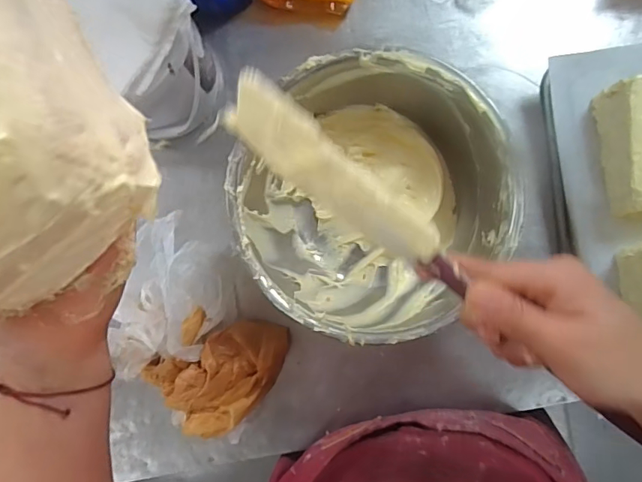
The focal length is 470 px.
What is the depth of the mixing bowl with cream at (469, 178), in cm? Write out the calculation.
Opposite edges: (224, 191), (523, 191)
Physical span ≈ 31.2 cm
Span in pixels = 523 - 224 = 299 px
Depth = focal length × physical span / span in pixels = 470 × 31.2 / 299 = 49.0 cm
